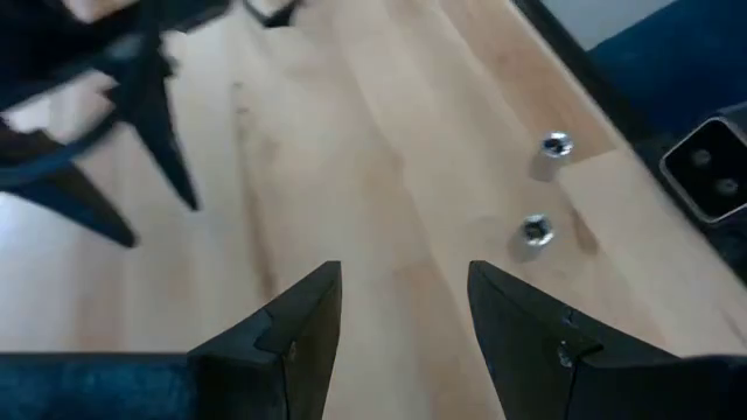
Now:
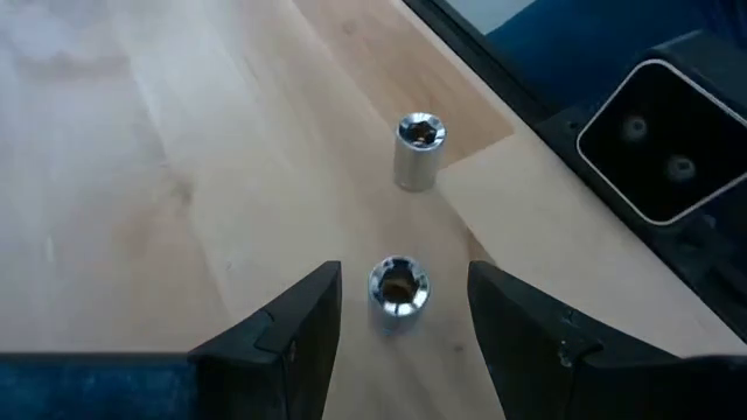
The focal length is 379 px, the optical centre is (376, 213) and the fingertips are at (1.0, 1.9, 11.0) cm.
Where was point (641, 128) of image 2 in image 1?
[707, 157]
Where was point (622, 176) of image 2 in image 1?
[690, 187]
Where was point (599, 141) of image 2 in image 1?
[677, 162]
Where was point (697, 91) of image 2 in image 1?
[742, 142]
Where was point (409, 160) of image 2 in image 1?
[543, 161]
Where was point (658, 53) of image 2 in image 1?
[722, 114]
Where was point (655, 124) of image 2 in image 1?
[715, 156]
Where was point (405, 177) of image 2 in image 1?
[538, 171]
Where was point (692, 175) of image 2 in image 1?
[734, 190]
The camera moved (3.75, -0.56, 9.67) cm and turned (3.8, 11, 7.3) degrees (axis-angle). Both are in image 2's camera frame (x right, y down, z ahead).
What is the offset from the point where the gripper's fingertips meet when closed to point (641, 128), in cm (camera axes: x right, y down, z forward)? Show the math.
Match in image 1: (707, 157)
Lens distortion: small
Corrected for the turn = (707, 157) rotated by (-3.8, -11, -7.3) degrees = (587, 156)
Shift in x = 587 - 641 = -54 px
Pixels from centre = 587 - 376 = 211 px
Depth = (focal length * move right - pixels from centre * move ahead) / shift = (379 * 3.75 - 211 * 9.67) / (-54) = (1421.25 - 2040.37) / (-54) = -619.12 / (-54) = 11.5 cm
Right of the camera = (x - centre x) * depth / focal length = (641 - 376) * 11.5 / 379 = 8.0 cm
Down from the camera = (y - centre y) * depth / focal length = (128 - 213) * 11.5 / 379 = -2.6 cm
Offset = (right, down, depth) - fingertips = (8.0, -2.6, 11.5) - (1.0, 1.9, 11.0) = (7.0, -4.5, 0.5) cm
Between the fingers? no
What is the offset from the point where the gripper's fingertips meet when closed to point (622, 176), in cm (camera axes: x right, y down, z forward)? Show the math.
Match in image 1: (690, 187)
Lens distortion: small
Corrected for the turn = (690, 187) rotated by (-3.8, -11, -7.3) degrees = (579, 183)
Shift in x = 579 - 622 = -43 px
Pixels from centre = 579 - 376 = 203 px
Depth = (focal length * move right - pixels from centre * move ahead) / shift = (379 * 3.75 - 203 * 9.67) / (-43) = (1421.25 - 1963.01) / (-43) = -541.76 / (-43) = 12.6 cm
Right of the camera = (x - centre x) * depth / focal length = (622 - 376) * 12.6 / 379 = 8.2 cm
Down from the camera = (y - centre y) * depth / focal length = (176 - 213) * 12.6 / 379 = -1.2 cm
Offset = (right, down, depth) - fingertips = (8.2, -1.2, 12.6) - (1.0, 1.9, 11.0) = (7.2, -3.1, 1.6) cm
Between the fingers? no
